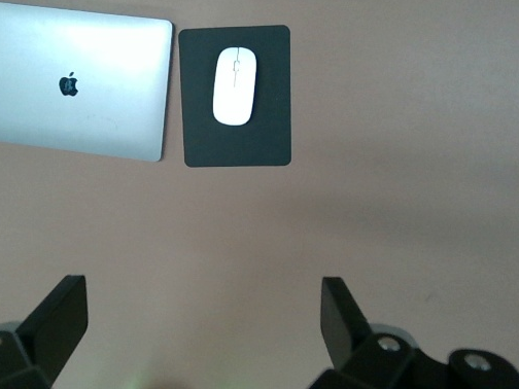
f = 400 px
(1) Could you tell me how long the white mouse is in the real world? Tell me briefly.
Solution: About 4.5 inches.
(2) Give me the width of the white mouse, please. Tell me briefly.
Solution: The white mouse: about 2.4 inches.
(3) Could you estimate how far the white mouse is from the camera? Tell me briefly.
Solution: 22.9 inches, roughly.
